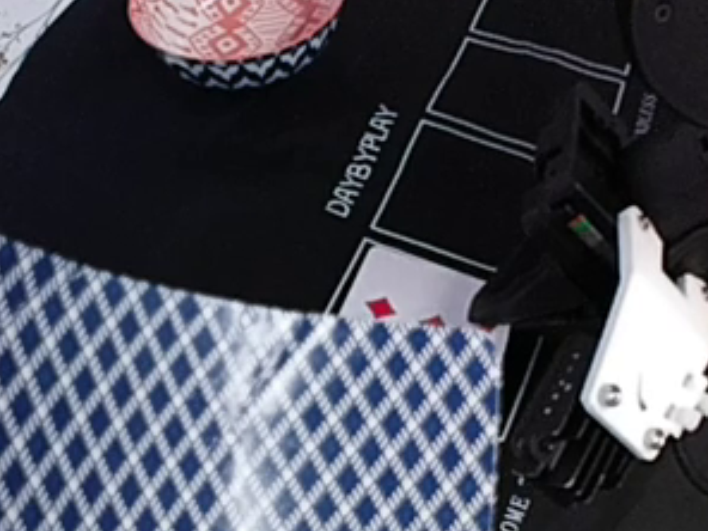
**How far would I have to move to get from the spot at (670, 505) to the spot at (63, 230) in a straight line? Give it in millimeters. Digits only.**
315

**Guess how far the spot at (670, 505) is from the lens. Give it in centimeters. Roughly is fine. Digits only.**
31

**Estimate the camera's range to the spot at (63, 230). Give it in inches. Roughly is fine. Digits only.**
16

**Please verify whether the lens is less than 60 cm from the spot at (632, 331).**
Yes.

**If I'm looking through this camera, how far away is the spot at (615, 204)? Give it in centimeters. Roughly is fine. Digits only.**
28

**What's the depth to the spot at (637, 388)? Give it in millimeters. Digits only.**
241

